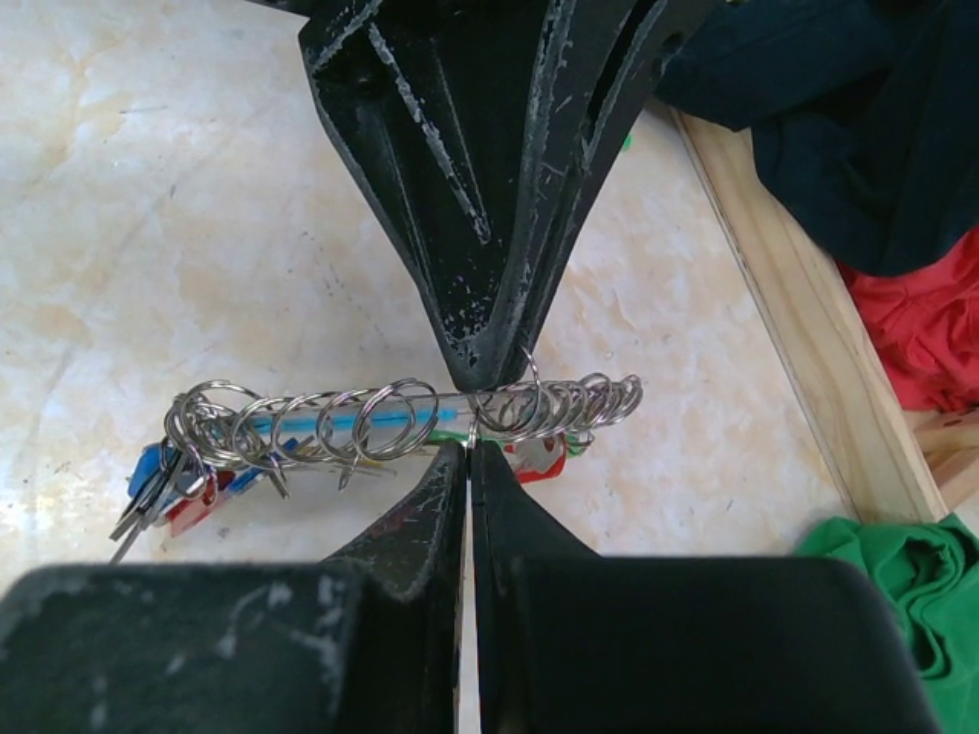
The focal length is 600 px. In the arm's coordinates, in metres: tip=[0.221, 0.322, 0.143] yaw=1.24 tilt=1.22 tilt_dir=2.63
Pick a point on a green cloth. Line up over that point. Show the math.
Green cloth: at (923, 566)
Spot straight below the gripper: (346, 499)
Error right in the picture ~ 0.322 m
Error up in the picture ~ -0.030 m
Picture right, in the arm's axes = (cos(yaw), sin(yaw)) = (cos(1.24), sin(1.24)) = (0.325, 0.946)
Picture up, in the arm's axes = (-sin(yaw), cos(yaw)) = (-0.946, 0.325)
Move = error right * picture right + error up * picture up = 0.322 * (0.325, 0.946) + (-0.030) * (-0.946, 0.325) = (0.133, 0.295) m
Target = tip + move = (0.221, 0.322) + (0.133, 0.295) = (0.354, 0.617) m
Distance to move = sqrt(0.133**2 + 0.295**2) = 0.324 m
Lined up already (within 0.02 m)? 0.324 >= 0.02, so no
